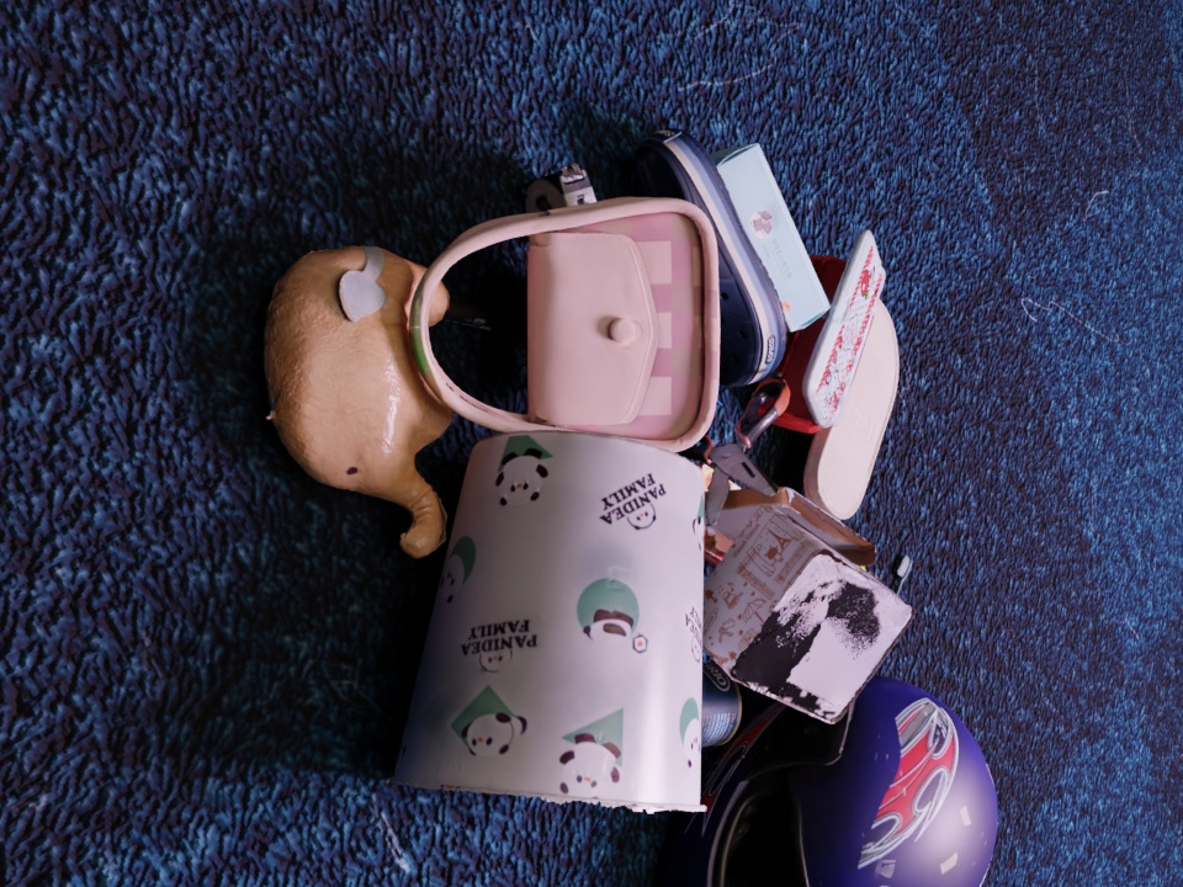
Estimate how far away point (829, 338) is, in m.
1.080
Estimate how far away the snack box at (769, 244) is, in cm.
106.0
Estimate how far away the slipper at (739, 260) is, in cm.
102.7
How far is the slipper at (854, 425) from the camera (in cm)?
120.1
